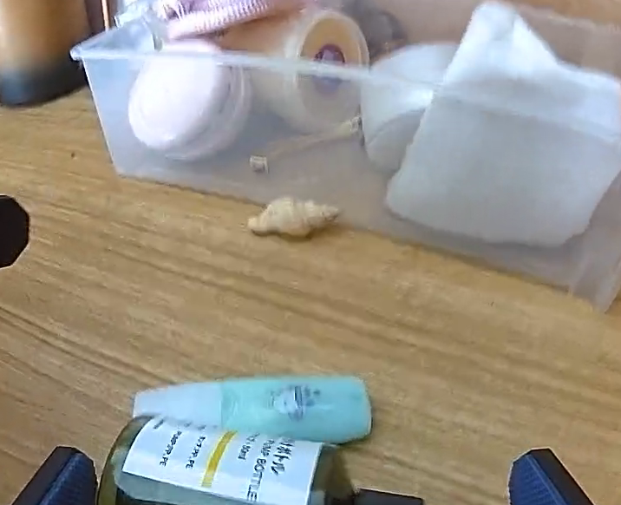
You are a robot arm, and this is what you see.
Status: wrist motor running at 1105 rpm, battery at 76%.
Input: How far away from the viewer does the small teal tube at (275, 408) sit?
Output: About 15.2 cm.
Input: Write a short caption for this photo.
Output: A small shell, a teal tube and a labelled bottle lie on a wooden surface near a clear bin.
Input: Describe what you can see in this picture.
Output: A clear plastic bin holding a folded white cloth, round containers and other items sits on a wood-grain surface. A small pale spiral shell lies just in front of the bin. Closer to the camera are a teal tube and a bottle with a white and yellow label, with dark gripper tips at the lower corners.
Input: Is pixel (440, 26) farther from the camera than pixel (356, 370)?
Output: yes
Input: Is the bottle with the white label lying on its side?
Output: Yes, the labelled bottle is lying on its side.
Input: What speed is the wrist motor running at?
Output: The wrist motor is running at 1105 rpm.
